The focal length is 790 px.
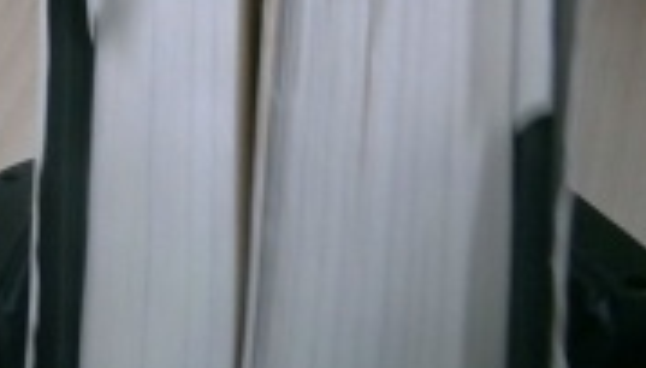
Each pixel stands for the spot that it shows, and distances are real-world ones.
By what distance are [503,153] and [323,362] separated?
2.4 cm

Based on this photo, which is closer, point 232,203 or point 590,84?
point 232,203

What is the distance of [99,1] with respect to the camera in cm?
6.8

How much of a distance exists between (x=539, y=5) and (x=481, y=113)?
1.1 centimetres

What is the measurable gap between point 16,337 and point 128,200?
0.018m

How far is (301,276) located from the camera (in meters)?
0.068

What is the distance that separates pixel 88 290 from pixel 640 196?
26.7cm

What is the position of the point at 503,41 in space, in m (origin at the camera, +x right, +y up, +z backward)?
(0.015, 0.012, -0.071)

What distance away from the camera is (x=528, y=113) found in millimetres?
71

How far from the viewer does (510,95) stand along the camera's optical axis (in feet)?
0.233

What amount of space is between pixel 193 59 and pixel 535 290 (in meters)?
0.036

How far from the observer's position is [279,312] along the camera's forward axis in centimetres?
6.8

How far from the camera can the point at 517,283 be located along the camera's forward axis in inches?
2.76

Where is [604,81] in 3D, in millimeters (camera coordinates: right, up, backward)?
(102, 38, -309)

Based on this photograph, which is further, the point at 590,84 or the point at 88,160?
the point at 590,84

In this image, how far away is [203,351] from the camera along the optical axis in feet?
0.223

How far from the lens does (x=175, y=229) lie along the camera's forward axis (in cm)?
6.8

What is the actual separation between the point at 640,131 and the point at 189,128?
10.59 inches

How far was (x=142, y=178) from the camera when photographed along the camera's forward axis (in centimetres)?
6.8

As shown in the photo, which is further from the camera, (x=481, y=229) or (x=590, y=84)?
(x=590, y=84)

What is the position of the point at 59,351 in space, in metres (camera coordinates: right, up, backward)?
(-0.024, -0.015, -0.069)
